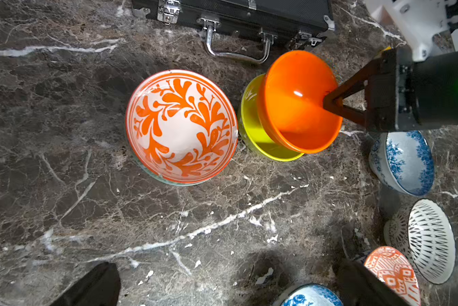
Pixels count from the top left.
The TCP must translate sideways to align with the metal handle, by 2.5 cm to the left.
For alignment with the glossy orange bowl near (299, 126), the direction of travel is right.
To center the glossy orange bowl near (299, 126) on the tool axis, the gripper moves 9.5 cm to the right and 3.3 cm down.
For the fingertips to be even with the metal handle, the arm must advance 29.0 cm.
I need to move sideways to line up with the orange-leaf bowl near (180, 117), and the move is 5.7 cm to the left.
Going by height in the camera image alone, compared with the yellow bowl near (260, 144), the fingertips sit lower.
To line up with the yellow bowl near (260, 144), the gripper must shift right.
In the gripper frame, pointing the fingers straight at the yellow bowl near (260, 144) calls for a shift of 4.1 cm to the right and 4.9 cm down.
